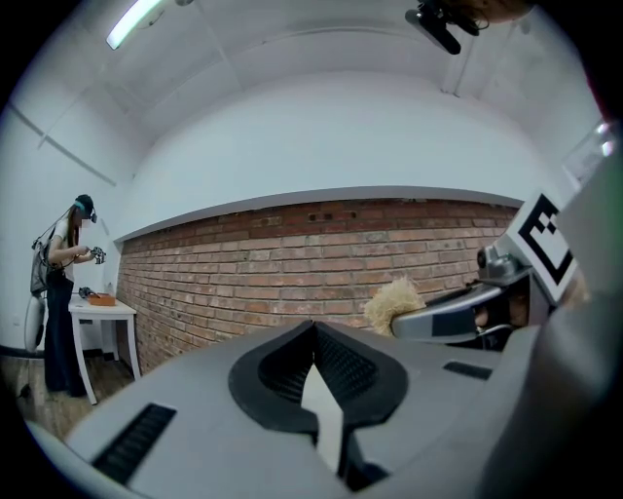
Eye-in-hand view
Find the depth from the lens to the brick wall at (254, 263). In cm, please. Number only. 67.7
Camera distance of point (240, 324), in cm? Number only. 61.0
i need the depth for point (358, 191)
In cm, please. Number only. 57.7
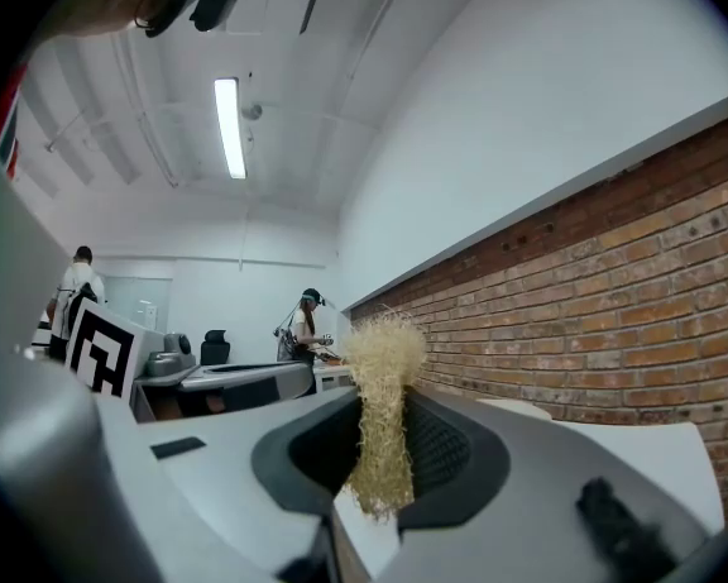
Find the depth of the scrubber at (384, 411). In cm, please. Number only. 9.2
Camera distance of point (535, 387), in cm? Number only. 49.0
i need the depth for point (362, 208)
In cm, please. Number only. 203.2
